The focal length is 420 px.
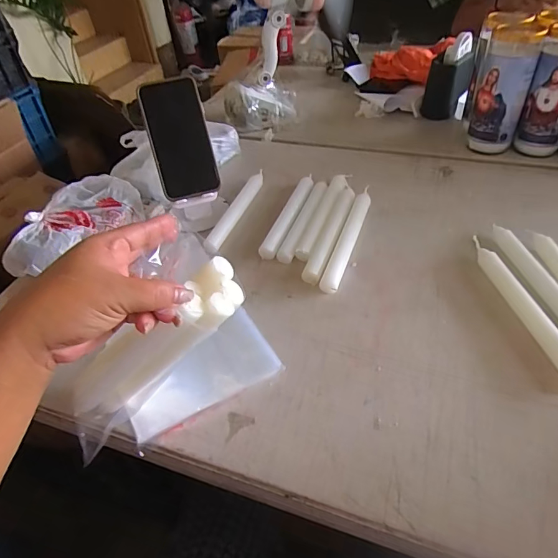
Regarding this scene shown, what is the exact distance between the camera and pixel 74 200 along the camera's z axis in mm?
593

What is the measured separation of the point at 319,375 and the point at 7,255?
427 mm

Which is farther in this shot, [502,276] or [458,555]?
[502,276]

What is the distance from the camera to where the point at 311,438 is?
0.397m

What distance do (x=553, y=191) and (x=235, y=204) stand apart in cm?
48.5

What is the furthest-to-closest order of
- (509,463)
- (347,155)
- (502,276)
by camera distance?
(347,155) → (502,276) → (509,463)

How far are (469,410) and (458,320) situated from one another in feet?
0.357

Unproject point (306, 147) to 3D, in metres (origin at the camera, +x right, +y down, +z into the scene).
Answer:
(0.053, -0.257, 0.821)

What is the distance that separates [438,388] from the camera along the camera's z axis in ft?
1.371

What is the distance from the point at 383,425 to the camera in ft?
1.302

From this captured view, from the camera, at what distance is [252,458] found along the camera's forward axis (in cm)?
39.0

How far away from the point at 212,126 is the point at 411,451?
625 mm

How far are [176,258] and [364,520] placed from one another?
0.373m

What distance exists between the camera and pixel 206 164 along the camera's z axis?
0.593 meters

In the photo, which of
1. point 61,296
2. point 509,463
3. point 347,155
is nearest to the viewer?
point 61,296

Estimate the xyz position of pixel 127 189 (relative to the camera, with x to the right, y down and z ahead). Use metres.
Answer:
(-0.225, -0.132, 0.623)

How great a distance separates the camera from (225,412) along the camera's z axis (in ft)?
1.370

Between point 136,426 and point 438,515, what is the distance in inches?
10.98

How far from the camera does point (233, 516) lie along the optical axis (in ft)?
1.762

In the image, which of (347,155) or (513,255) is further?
(347,155)

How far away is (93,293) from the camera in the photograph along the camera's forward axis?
263 mm

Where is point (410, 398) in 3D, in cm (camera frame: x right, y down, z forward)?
(12.9, 11.7, 41.3)

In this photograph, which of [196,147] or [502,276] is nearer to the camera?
[502,276]
